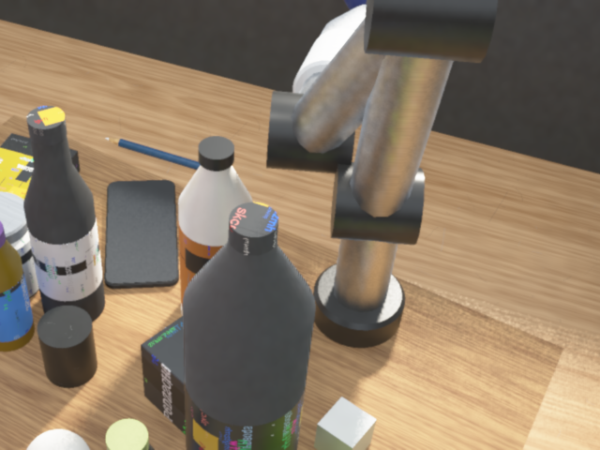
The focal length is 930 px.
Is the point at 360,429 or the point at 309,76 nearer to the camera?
the point at 360,429

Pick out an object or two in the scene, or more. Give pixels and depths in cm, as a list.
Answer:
- cylinder (67, 346): 78.8 cm
- cube (344, 428): 77.8 cm
- bottle (61, 220): 77.8 cm
- phone (141, 234): 95.8 cm

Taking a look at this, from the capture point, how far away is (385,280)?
85.2 centimetres

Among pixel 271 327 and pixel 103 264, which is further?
pixel 103 264

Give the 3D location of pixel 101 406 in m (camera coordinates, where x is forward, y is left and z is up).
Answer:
(0.817, 0.176, -0.161)

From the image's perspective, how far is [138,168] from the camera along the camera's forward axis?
104.3 centimetres

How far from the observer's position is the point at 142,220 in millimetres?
973

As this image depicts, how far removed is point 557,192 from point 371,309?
12.59 inches

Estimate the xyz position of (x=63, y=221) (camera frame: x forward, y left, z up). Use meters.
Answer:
(0.779, 0.200, 0.003)

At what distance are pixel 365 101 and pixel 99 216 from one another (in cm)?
41.3

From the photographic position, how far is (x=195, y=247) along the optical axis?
2.632 ft

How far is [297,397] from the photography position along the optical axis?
64.5cm

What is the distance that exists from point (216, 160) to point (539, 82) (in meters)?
0.517

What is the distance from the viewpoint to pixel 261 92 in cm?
116.0

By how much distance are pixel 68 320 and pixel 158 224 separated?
191mm

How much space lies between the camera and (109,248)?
94.1cm

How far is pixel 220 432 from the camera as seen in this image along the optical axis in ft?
2.116

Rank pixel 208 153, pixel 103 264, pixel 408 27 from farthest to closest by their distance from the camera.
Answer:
pixel 103 264 > pixel 208 153 > pixel 408 27
